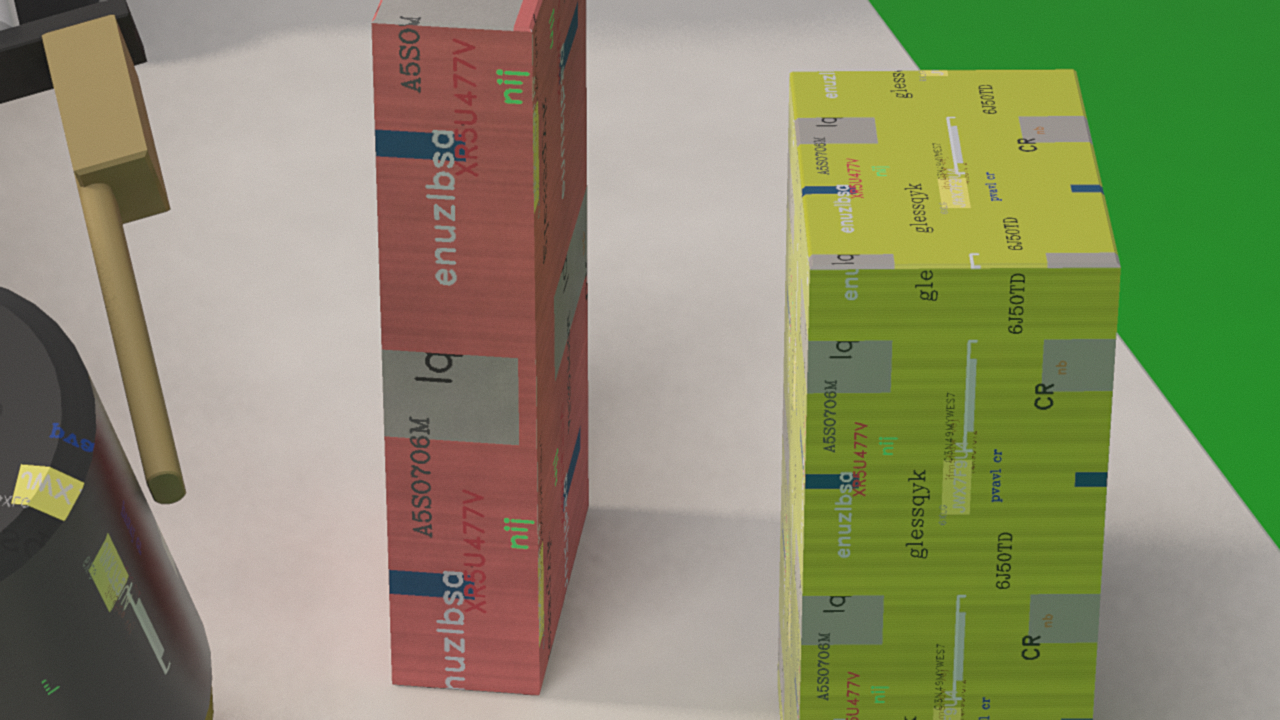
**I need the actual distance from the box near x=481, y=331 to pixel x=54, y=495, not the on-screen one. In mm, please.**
167 mm.

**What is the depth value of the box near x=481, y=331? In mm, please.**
1077 mm.

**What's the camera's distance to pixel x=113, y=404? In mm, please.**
1252 mm.

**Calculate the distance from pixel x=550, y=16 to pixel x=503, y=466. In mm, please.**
111 mm.

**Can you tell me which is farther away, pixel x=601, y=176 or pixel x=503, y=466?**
Pixel x=601, y=176.

